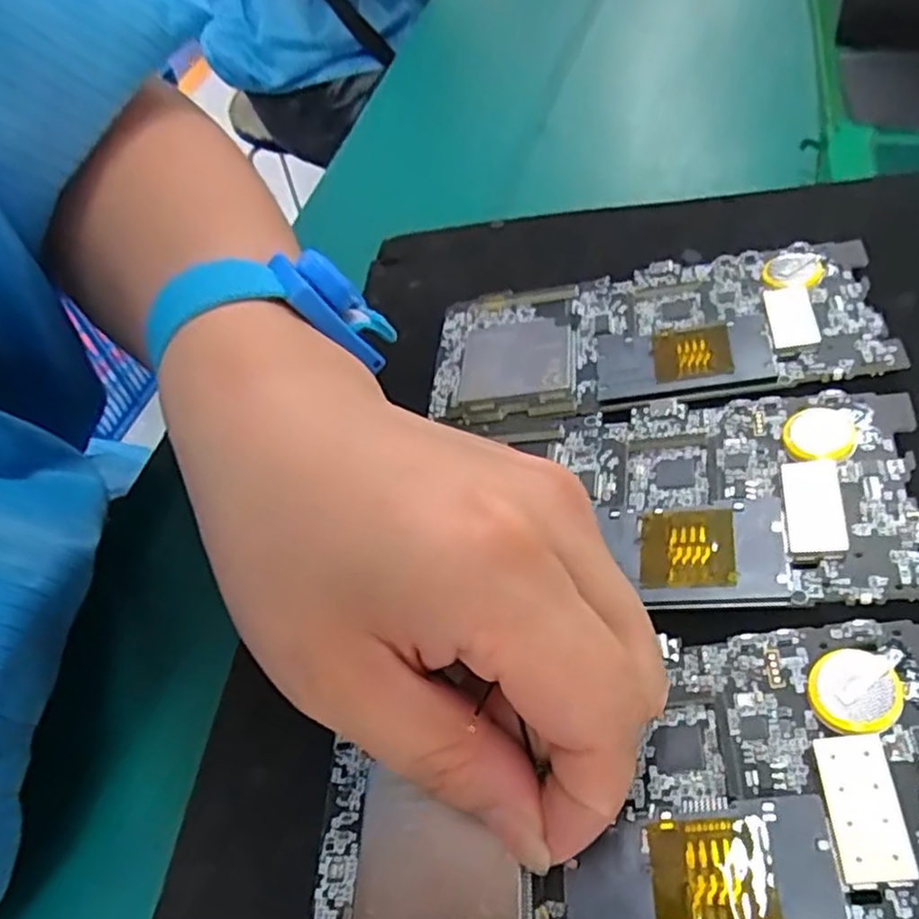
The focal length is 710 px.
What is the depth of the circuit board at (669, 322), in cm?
25.2
